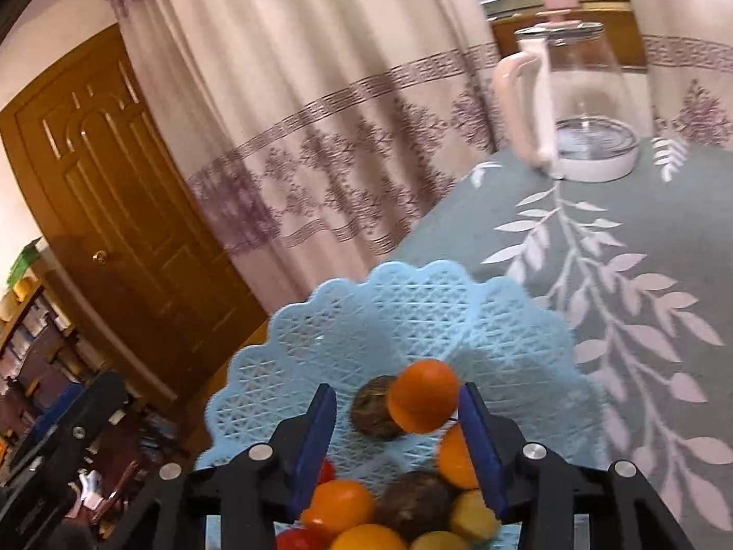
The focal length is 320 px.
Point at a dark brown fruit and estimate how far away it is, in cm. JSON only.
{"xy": [373, 408], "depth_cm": 17.6}
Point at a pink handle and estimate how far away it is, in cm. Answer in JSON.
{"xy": [507, 97], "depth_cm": 25.0}
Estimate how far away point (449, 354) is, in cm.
20.5
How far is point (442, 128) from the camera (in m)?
0.55
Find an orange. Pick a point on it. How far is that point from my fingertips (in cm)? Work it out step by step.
Where the fingertips would meet: pixel (398, 397), depth ≈ 12.9 cm
Orange: pixel (423, 394), depth ≈ 14.6 cm
Forward = object depth − fingertip depth = 14.6 − 12.9 = 1.7 cm
Right of the fingertips ≈ 1.2 cm
Down from the fingertips ≈ 0.4 cm
Total distance = √(forward² + right² + down²) = √(1.7² + 1.2² + 0.4²) = 2.1 cm
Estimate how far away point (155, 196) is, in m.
1.18
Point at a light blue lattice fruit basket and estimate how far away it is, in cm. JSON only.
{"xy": [377, 320], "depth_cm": 22.2}
